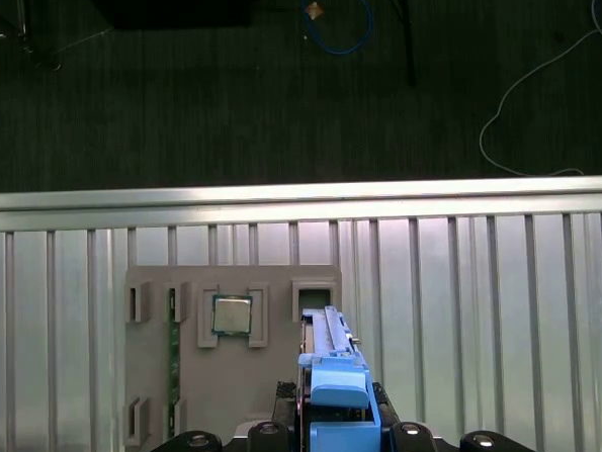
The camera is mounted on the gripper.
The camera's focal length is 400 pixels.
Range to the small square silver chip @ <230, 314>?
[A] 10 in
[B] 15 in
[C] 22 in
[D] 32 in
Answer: B
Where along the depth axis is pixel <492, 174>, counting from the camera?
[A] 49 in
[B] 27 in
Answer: A
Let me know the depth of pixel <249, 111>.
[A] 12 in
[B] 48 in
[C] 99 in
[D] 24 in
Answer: B
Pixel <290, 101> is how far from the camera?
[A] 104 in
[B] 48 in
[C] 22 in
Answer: B
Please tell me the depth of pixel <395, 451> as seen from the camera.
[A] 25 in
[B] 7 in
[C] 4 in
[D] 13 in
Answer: C
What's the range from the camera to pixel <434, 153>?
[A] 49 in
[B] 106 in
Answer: A
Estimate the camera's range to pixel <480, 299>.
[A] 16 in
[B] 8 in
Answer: A
